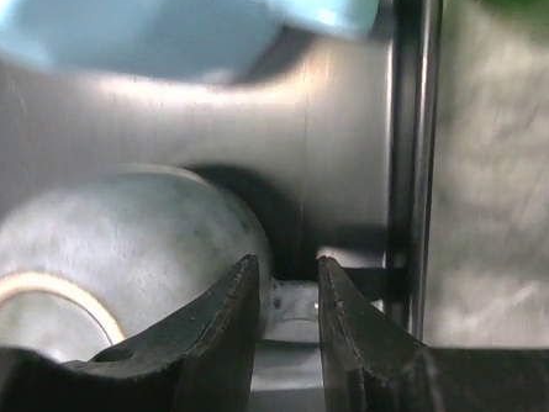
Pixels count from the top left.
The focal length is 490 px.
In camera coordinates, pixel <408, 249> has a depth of 175 millimeters.
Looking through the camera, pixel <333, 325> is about 92 millimeters away.
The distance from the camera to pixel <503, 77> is 168 millimeters.
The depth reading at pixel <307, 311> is 199 millimeters.
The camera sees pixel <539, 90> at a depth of 166 millimeters.
